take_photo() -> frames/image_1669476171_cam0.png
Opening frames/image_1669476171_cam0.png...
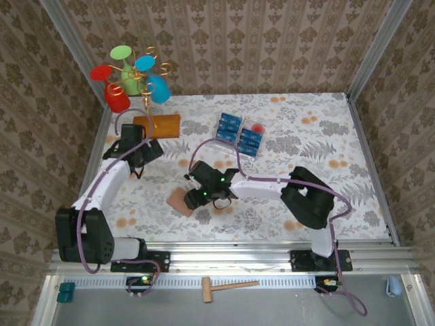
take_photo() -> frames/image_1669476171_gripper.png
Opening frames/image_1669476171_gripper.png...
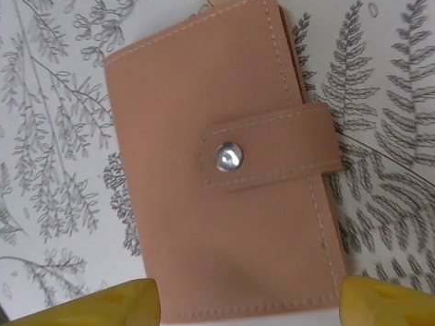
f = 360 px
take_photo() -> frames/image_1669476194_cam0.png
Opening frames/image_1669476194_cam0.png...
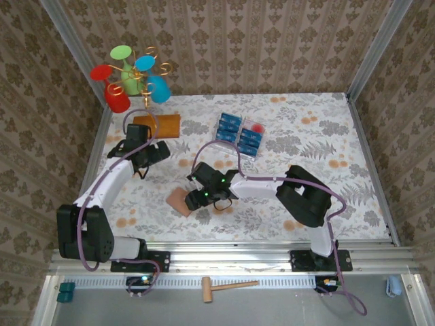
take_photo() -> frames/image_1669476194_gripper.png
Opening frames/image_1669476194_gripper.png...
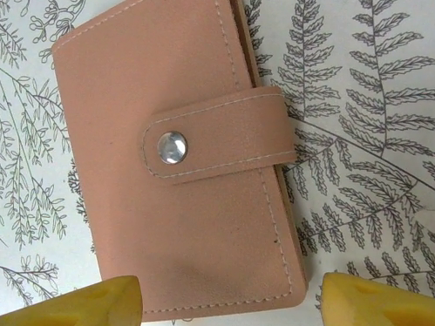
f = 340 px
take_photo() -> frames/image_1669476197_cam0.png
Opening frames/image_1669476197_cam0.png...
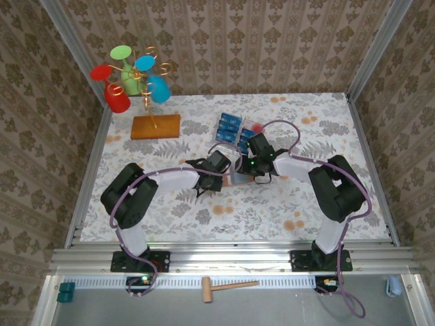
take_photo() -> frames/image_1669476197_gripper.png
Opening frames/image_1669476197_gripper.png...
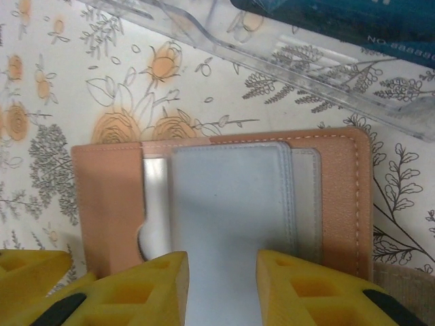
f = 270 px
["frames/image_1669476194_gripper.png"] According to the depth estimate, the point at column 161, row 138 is 10.2 cm from the camera.
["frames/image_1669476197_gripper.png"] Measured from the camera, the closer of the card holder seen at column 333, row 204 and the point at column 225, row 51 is the card holder seen at column 333, row 204.
